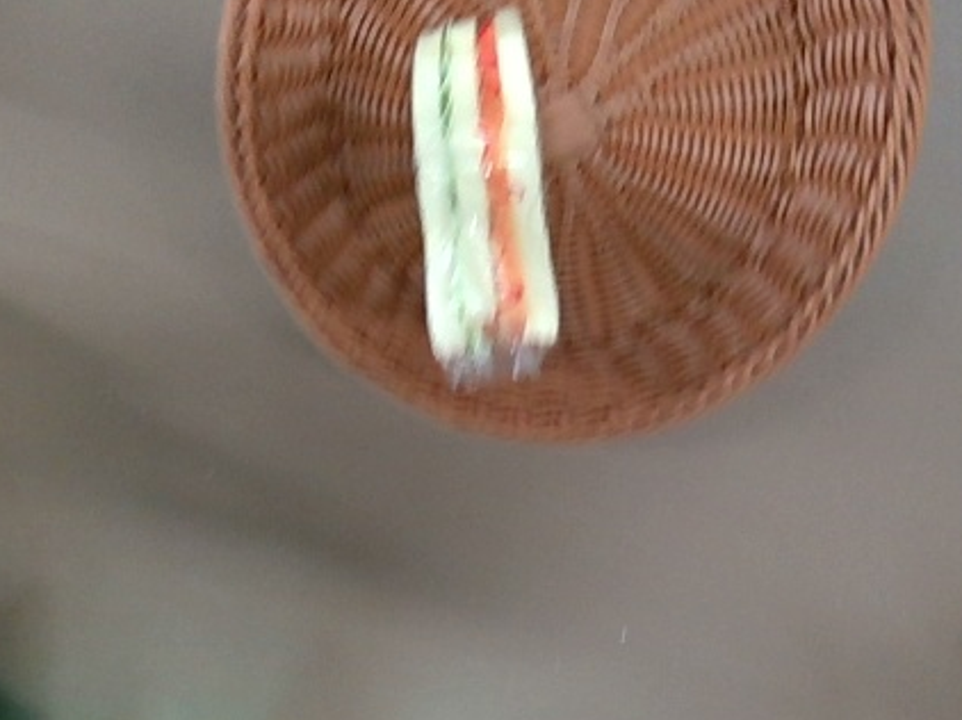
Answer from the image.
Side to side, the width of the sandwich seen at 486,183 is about 5.0 cm.
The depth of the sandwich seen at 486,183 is 35.0 cm.
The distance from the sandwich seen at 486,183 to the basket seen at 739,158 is 13.6 cm.
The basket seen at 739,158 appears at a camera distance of 41.1 cm.
